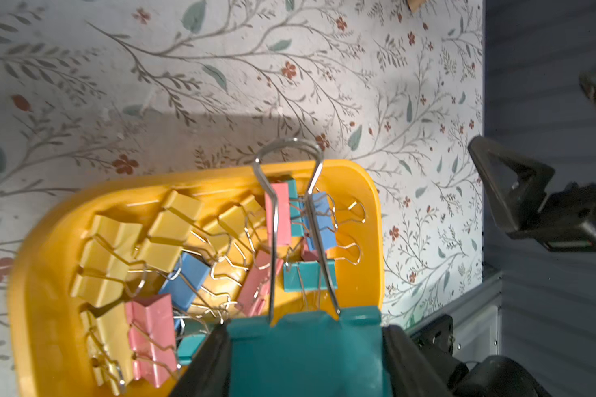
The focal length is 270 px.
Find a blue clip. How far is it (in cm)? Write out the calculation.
Location: (331, 373)
Endpoints: (231, 366), (382, 355)
Apparent size = √((382 − 231)² + (366 − 355)²) = 151 px
True size ≈ 4.4 cm
Depth = focal length × true size / apparent size = 270 × 4.4 / 151 = 7.9 cm
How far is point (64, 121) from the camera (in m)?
0.176
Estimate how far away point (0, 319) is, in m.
0.161
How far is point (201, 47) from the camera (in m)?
0.221
